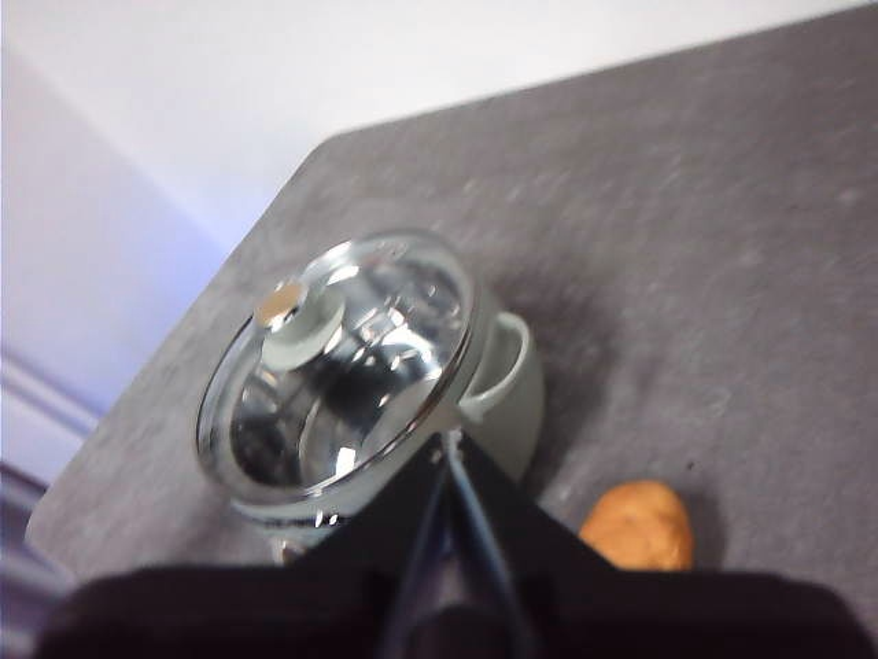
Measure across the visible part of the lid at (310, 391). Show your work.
True span ≈ 22.4 cm
Opposite edges: (221, 481), (451, 251)
Span in the image = √((451 - 221)² + (481 - 251)²) = 325 px
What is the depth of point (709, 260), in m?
0.510
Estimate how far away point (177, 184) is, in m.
1.508
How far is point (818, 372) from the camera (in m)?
0.407
